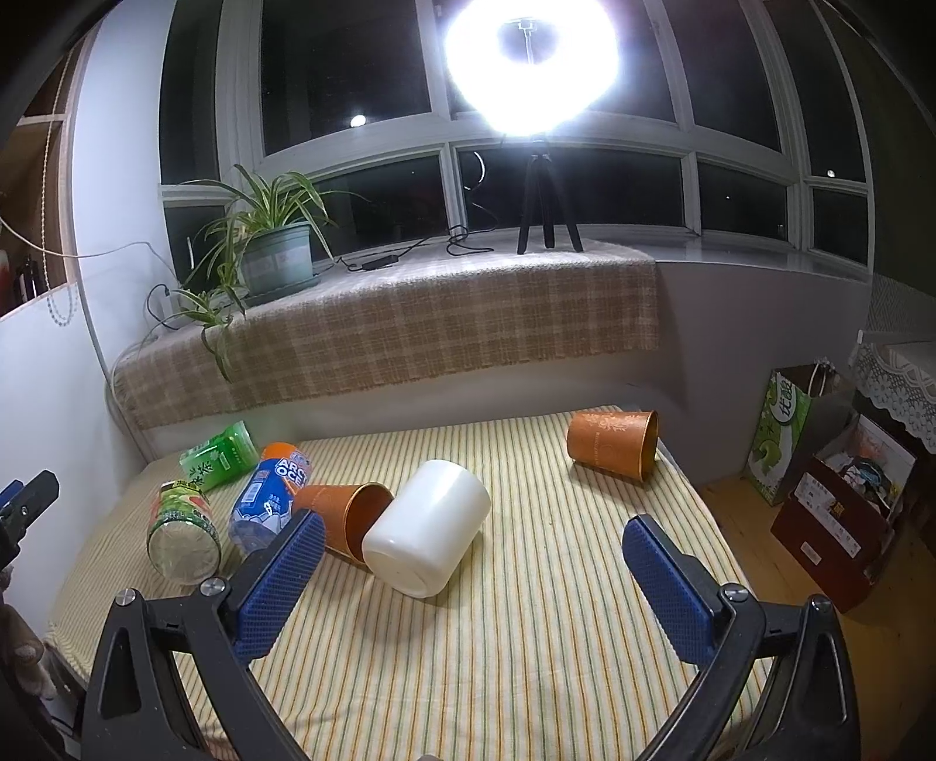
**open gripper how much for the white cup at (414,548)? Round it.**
~3 inches

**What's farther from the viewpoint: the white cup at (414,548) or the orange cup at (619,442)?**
the orange cup

